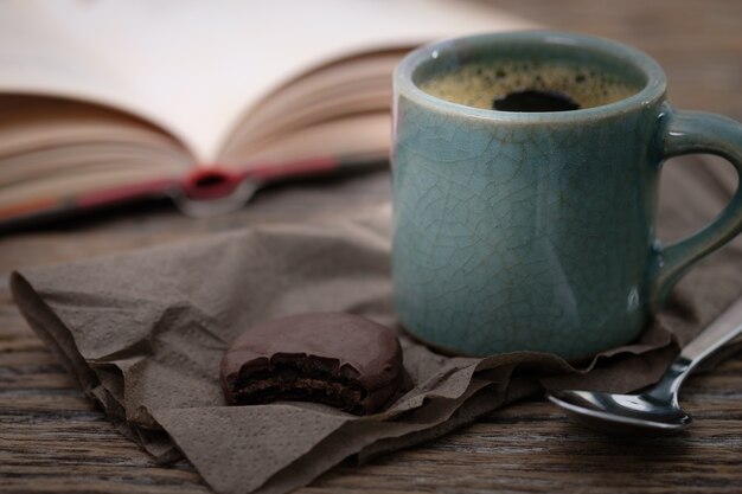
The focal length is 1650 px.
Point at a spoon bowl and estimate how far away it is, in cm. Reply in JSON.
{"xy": [621, 412], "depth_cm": 42.4}
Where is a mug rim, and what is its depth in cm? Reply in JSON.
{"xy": [533, 37], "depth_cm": 49.1}
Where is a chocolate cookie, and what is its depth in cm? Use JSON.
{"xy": [317, 363], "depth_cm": 43.6}
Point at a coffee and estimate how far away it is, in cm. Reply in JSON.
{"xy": [529, 87], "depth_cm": 49.2}
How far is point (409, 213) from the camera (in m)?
0.466
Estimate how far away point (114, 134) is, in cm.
57.7
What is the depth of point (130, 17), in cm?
63.7
